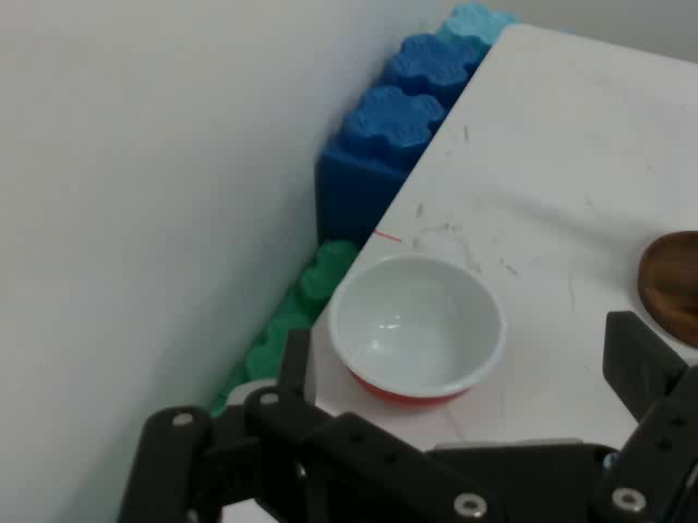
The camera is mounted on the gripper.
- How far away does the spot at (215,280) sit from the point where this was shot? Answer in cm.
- 72.9 centimetres or so.
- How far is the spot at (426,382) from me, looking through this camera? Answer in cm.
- I'd say 55.9 centimetres.
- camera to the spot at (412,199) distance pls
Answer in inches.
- It's roughly 28.1 inches from the lens.
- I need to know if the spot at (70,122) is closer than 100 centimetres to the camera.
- Yes.
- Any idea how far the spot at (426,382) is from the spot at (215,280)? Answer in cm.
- About 28.5 centimetres, straight-line.
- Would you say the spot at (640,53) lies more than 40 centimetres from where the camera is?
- Yes.
